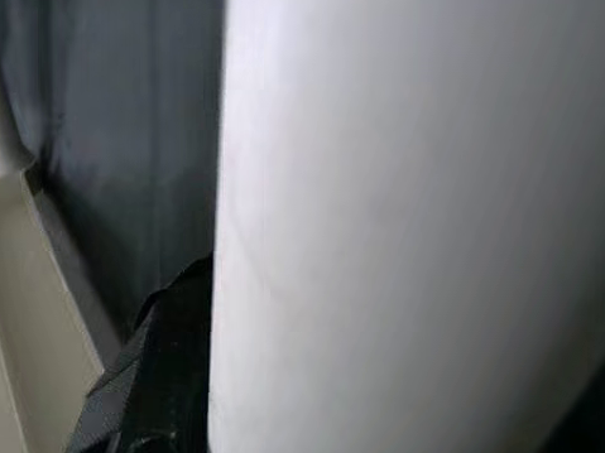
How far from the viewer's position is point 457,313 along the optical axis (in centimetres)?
4.7

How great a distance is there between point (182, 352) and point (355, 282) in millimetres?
28

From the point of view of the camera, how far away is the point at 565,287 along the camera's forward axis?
4.6 centimetres

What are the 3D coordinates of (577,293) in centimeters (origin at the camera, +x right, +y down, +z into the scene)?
(2.4, 0.6, 4.7)

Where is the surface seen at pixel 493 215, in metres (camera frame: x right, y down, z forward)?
(0.016, -0.001, 0.044)

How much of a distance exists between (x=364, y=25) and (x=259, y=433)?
0.135 feet

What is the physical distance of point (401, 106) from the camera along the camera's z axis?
0.042 m

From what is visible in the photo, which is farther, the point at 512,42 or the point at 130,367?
the point at 130,367

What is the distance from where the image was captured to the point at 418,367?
0.167 ft

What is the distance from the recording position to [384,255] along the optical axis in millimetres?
47

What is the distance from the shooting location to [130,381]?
61 millimetres

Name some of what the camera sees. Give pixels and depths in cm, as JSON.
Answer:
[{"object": "leg", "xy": [430, 218], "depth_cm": 4.4}]

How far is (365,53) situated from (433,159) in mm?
10

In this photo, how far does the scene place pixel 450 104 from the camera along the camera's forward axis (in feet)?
0.134

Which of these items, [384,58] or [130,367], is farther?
[130,367]

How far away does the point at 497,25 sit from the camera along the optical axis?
0.125 feet
